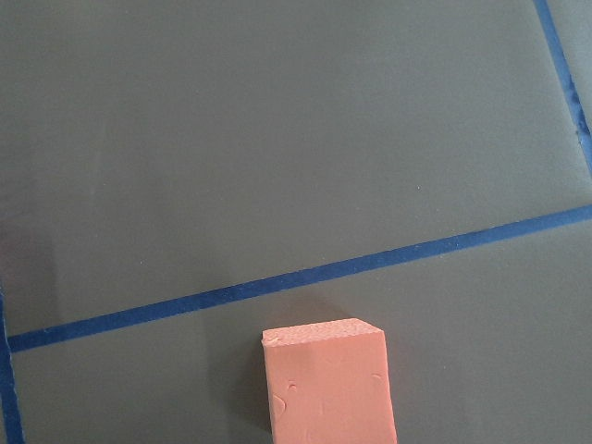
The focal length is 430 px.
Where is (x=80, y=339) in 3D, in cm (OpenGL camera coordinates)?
(-12.7, -6.8, -25.2)

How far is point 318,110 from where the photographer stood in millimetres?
281

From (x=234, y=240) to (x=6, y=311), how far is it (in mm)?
139

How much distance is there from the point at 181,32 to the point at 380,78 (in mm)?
134

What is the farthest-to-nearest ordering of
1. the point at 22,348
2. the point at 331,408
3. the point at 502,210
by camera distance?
1. the point at 502,210
2. the point at 22,348
3. the point at 331,408

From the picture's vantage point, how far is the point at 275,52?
28.3 centimetres

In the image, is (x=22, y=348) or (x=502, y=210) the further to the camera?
(x=502, y=210)

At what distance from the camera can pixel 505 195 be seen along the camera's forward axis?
0.932 feet

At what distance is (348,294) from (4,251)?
20.9cm

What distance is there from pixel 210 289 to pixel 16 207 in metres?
0.13

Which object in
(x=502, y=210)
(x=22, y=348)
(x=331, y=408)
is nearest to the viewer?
(x=331, y=408)

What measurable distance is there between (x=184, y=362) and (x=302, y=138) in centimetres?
15.7

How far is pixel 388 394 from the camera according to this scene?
0.21 meters

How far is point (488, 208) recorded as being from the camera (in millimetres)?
282

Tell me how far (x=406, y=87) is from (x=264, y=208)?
126 millimetres

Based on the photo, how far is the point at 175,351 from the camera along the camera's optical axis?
25.6cm

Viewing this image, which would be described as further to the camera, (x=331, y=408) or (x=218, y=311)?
(x=218, y=311)

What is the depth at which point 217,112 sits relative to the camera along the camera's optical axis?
0.904 feet

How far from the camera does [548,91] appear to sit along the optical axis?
0.29 meters

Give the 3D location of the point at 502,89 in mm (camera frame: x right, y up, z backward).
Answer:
(141, 92, -292)

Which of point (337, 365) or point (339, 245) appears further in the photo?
point (339, 245)

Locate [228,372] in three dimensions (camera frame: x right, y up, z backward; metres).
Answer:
(-0.041, -0.089, -0.257)

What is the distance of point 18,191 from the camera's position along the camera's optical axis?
0.26 m
